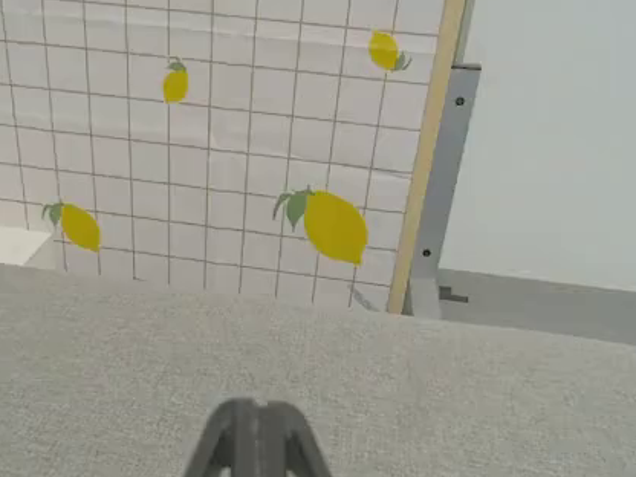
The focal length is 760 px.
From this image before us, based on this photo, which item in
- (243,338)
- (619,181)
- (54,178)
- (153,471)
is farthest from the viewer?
(619,181)

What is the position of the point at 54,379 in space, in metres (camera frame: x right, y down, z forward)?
(-0.125, 0.067, 0.341)

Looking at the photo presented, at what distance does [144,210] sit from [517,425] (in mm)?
684

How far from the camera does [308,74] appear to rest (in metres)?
0.870

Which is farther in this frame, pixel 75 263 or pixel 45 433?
pixel 75 263

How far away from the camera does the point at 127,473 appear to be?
290mm

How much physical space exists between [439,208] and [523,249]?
0.480 ft

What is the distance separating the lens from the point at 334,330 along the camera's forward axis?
0.423m

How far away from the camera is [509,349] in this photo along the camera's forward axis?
0.433 meters

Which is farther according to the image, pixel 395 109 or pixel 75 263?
pixel 75 263

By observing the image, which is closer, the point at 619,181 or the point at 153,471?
the point at 153,471

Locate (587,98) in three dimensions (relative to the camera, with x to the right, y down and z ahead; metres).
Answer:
(0.343, -0.175, 1.041)

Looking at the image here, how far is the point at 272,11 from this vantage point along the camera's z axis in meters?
0.846

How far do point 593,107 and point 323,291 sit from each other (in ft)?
1.392

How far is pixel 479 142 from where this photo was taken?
1.073 meters

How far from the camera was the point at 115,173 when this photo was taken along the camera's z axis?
0.936 meters

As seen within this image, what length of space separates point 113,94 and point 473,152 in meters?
0.489

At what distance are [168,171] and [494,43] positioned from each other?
44.3cm

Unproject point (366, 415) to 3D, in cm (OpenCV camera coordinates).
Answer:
(2.3, 8.3, 35.0)

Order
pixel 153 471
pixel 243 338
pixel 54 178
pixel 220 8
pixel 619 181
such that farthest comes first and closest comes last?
1. pixel 619 181
2. pixel 54 178
3. pixel 220 8
4. pixel 243 338
5. pixel 153 471

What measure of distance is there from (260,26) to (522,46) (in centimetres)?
35.9

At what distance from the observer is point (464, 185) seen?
1.101 metres

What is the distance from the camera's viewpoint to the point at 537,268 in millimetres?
1144
